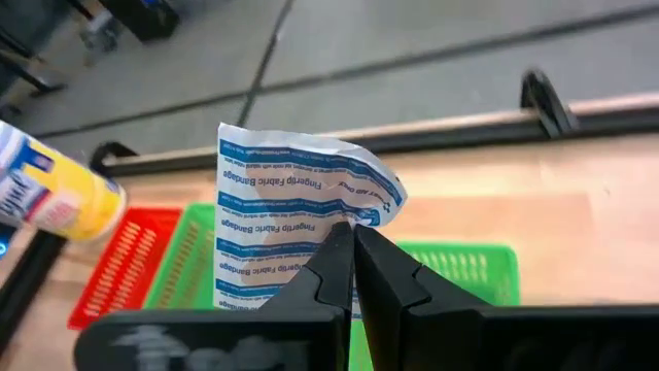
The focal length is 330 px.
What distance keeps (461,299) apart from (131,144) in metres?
2.916

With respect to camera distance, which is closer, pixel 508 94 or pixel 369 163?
pixel 369 163

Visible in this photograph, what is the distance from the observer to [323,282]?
67mm

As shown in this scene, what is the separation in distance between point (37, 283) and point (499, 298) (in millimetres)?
666

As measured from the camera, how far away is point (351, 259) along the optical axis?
0.261 ft

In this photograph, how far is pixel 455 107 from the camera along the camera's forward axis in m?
1.502

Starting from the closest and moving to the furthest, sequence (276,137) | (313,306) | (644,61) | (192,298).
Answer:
(313,306)
(276,137)
(192,298)
(644,61)

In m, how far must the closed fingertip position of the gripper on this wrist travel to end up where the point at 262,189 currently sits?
0.036

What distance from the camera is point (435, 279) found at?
0.068 m

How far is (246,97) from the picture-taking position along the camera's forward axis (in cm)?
222.0

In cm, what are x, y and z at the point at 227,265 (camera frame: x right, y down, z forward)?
(-3.4, 2.6, 11.1)

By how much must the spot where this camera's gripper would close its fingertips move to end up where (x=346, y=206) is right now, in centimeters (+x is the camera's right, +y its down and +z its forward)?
(-0.5, -1.2, 0.1)

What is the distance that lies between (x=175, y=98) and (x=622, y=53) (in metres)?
2.696

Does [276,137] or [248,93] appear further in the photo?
[248,93]

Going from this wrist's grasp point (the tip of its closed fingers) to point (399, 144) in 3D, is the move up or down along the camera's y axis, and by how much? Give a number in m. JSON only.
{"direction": "up", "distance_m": 0.064}

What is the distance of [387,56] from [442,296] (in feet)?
6.505

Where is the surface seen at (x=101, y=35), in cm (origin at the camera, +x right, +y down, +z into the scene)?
(-264.1, -175.3, 386.5)

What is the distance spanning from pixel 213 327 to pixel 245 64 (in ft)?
8.662

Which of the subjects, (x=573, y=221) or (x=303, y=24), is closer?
(x=573, y=221)

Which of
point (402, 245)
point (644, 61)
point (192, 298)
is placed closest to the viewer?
point (402, 245)

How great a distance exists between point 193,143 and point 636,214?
226.3cm

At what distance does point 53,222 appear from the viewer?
0.477 metres

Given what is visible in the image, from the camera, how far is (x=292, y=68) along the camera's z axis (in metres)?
2.169

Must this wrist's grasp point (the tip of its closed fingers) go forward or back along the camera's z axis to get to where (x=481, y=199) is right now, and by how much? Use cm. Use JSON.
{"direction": "forward", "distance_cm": 20.5}

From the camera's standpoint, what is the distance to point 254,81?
89.48 inches

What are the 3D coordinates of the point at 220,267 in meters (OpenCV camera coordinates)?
(-0.036, 0.027, 0.111)

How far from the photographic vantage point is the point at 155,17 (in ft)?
10.428
